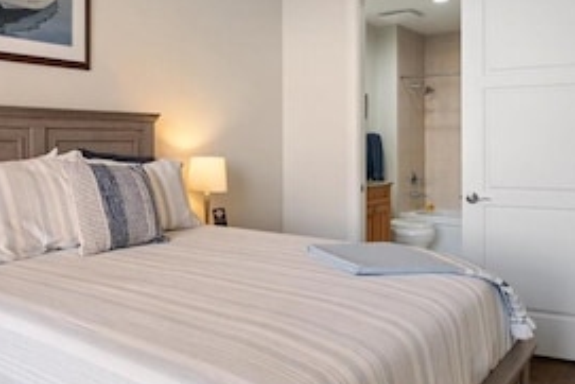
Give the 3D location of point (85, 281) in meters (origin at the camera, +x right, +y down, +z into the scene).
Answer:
(-0.65, 0.28, 1.72)

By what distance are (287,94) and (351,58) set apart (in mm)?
608

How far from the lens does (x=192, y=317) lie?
139 cm

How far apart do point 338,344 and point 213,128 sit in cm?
275

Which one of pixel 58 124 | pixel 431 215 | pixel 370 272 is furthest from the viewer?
pixel 431 215

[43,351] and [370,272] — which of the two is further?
[370,272]

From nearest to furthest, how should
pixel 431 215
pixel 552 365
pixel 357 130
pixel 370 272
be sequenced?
pixel 370 272, pixel 552 365, pixel 357 130, pixel 431 215

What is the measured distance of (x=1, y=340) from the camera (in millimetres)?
1357

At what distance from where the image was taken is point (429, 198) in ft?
22.2

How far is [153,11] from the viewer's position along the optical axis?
3.32m

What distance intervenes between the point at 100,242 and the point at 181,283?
66 cm

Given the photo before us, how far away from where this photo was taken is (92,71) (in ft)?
9.75

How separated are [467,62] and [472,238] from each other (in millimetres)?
1090

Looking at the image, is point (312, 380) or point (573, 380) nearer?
point (312, 380)

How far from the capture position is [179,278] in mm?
1782

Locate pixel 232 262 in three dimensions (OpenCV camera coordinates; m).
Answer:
(-0.22, 0.25, 2.08)

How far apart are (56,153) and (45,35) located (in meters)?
0.68

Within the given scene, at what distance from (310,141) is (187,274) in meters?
2.64

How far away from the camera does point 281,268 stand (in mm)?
1973

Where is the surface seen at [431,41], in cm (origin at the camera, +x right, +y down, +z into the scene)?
(169, -183, 675)

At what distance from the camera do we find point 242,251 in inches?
90.1

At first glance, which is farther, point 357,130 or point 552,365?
point 357,130

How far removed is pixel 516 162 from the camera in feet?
11.2
